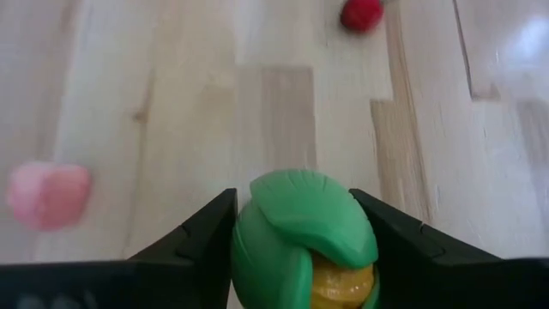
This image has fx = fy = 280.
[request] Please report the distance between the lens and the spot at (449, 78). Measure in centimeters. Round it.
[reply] Depth: 16 centimeters.
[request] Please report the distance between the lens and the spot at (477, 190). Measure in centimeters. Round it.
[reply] Depth: 14 centimeters.
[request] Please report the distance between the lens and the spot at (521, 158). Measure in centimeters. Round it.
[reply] Depth: 15 centimeters.
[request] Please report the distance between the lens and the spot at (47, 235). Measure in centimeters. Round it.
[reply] Depth: 13 centimeters.
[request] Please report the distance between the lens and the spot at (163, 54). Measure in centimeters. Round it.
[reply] Depth: 15 centimeters.
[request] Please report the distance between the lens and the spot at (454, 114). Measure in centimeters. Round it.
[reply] Depth: 15 centimeters.
